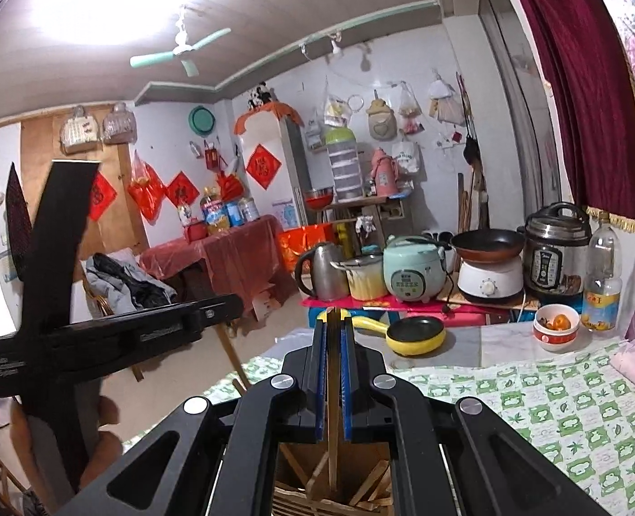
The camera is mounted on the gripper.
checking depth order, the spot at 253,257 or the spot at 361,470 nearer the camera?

spot at 361,470

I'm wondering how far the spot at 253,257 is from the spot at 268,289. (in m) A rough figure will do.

0.3

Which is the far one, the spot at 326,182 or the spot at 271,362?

spot at 326,182

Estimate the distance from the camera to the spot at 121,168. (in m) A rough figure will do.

1.9

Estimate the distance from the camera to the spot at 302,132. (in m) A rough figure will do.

2.5

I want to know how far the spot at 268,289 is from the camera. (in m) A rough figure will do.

2.2

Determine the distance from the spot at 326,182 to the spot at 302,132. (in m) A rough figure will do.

0.6

